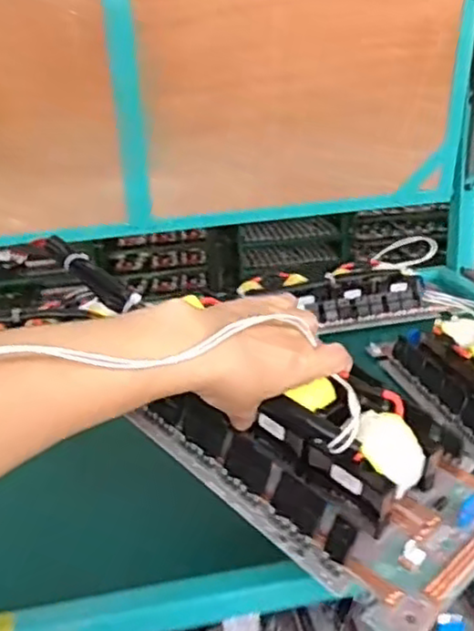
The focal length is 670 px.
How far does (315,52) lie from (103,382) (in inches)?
24.55

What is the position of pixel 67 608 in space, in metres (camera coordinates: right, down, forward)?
(-0.101, 0.174, 0.405)

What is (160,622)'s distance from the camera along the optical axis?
1.367ft

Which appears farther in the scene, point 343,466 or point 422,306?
point 422,306

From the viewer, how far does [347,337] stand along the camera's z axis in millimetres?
787

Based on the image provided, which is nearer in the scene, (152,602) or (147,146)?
(152,602)

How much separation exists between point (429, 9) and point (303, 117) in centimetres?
19.0

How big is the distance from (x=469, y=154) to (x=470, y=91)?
0.086m

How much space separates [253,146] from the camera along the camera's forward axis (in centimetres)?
84.1

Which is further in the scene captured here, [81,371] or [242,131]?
[242,131]

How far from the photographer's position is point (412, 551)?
36.7 cm

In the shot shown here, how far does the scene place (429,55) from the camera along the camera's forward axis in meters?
0.802

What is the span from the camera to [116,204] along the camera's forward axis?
88.2 centimetres

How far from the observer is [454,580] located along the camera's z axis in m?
0.356

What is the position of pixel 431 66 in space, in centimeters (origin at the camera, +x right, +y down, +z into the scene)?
(23.8, -30.6, 80.8)

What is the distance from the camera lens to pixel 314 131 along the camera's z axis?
846 millimetres

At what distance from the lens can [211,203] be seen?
861mm

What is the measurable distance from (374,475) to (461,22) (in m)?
0.630

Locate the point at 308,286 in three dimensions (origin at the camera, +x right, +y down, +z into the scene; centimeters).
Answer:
(8.7, -3.6, 81.1)

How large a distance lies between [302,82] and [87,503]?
1.799 feet

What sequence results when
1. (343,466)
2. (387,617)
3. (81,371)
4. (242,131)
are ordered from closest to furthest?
1. (81,371)
2. (387,617)
3. (343,466)
4. (242,131)

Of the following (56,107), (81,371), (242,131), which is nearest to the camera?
(81,371)

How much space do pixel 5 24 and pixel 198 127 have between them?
241 millimetres
